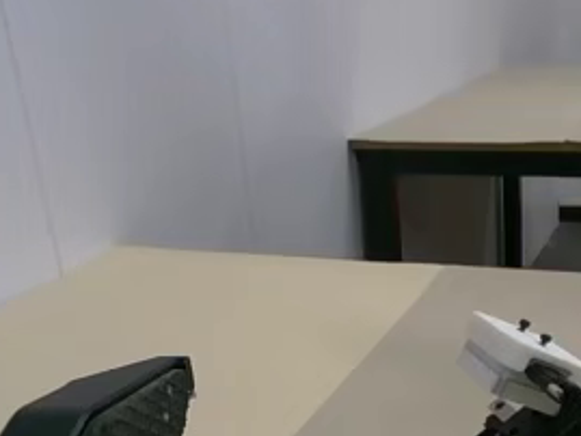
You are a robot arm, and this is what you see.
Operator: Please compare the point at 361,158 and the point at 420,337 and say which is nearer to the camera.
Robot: The point at 420,337
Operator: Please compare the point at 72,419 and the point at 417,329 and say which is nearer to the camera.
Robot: The point at 72,419
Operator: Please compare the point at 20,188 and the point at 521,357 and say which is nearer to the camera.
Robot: The point at 521,357
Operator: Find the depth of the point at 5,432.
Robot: Roughly 76 mm
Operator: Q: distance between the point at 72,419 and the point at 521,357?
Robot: Roughly 302 mm
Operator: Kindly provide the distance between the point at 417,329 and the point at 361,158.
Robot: Roughly 716 mm
